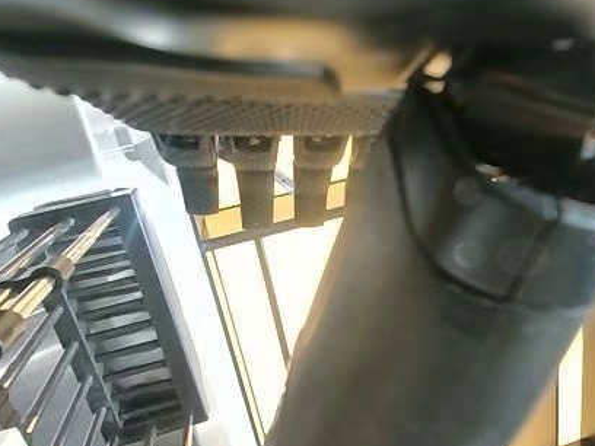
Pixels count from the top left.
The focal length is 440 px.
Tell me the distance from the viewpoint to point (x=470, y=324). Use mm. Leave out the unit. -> 54
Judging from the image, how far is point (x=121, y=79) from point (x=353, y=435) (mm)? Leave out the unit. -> 61
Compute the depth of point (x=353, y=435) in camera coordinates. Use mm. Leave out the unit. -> 65
